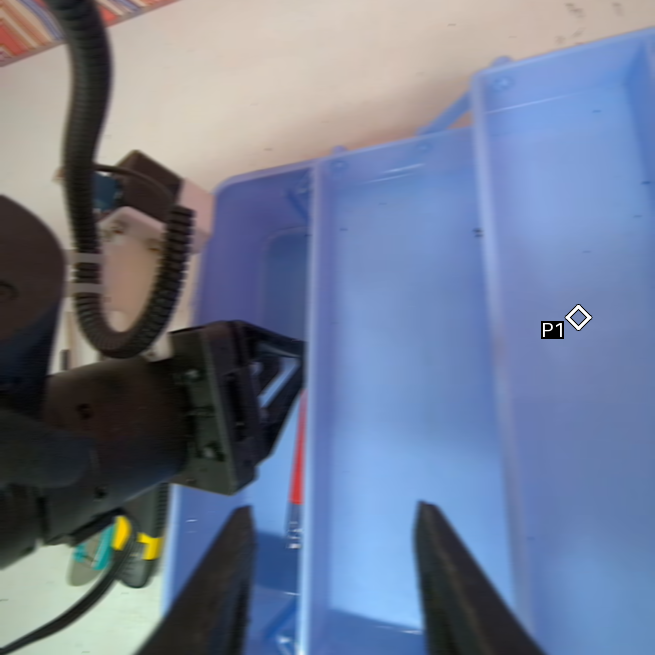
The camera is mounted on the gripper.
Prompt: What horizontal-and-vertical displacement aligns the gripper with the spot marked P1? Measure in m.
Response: Right: 0.096 metres and up: 0.017 metres.

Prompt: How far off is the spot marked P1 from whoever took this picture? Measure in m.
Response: 0.147 metres.

